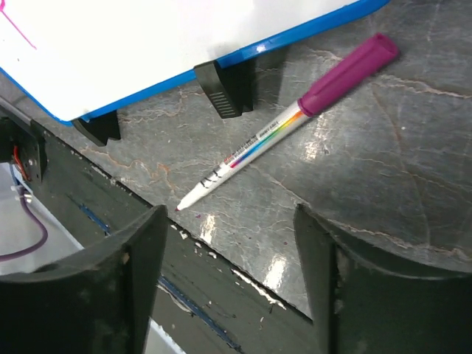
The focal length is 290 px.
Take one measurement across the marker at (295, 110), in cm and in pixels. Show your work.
Physical size ≈ 13.3 cm
Endpoints: (202, 179), (391, 41)
Apparent size = √((391 - 202)² + (179 - 41)²) = 234 px
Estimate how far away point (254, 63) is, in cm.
16.0
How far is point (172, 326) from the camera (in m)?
0.26
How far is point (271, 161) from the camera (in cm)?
16.6
